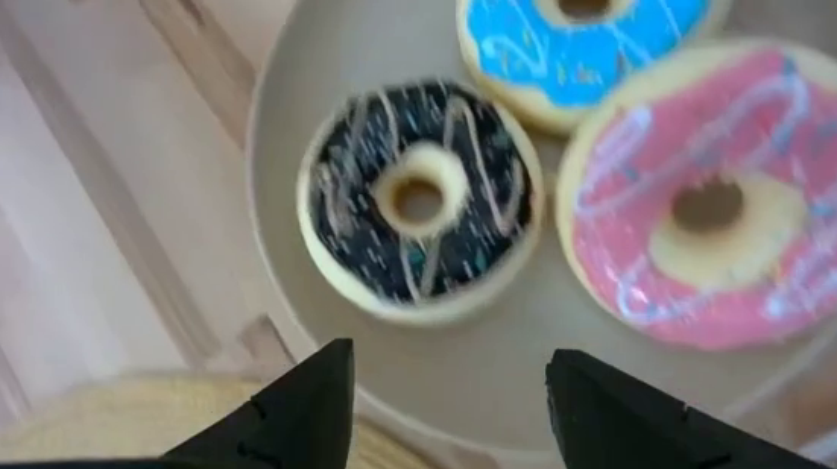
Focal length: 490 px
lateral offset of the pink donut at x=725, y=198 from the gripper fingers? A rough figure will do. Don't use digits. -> seventy-four millimetres right
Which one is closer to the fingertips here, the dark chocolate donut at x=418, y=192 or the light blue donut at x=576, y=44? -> the dark chocolate donut
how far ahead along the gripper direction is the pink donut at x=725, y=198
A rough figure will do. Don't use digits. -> thirty-four millimetres
